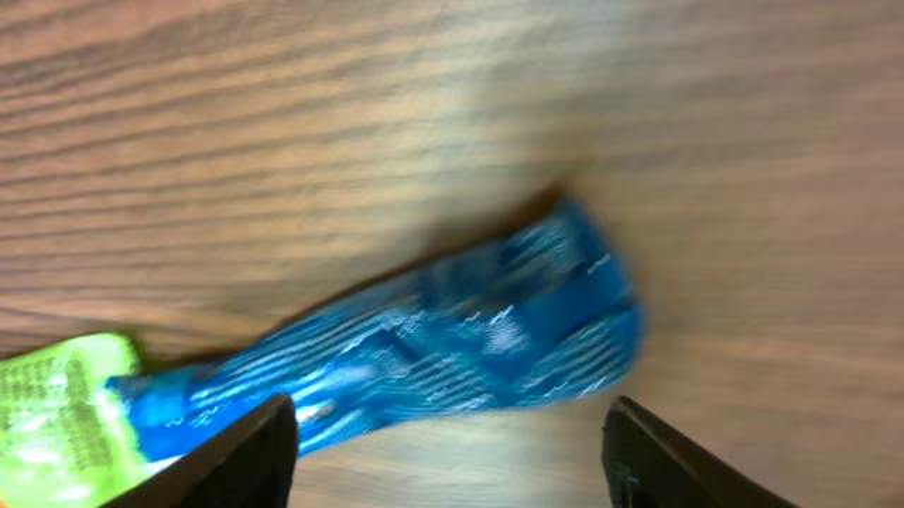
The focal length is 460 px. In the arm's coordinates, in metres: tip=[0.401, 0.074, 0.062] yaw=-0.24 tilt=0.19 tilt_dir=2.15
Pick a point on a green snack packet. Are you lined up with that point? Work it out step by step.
Green snack packet: pixel (71, 457)
Where the gripper would land: (469, 325)
Error right in the image: about -0.170 m
Error up in the image: about -0.082 m
Image right, in the arm's axes = (cos(yaw), sin(yaw)) = (cos(-0.24), sin(-0.24)) = (0.971, -0.238)
Image up, in the arm's axes = (-sin(yaw), cos(yaw)) = (0.238, 0.971)
Move = error right * image right + error up * image up = -0.170 * (0.971, -0.238) + (-0.082) * (0.238, 0.971) = (-0.185, -0.039) m
Goal = tip + move = (0.401, 0.074) + (-0.185, -0.039) = (0.216, 0.035) m
Distance to move = sqrt((-0.185)^2 + (-0.039)^2) = 0.189 m
Lined up (within 0.02 m)? 0.189 >= 0.02, so no
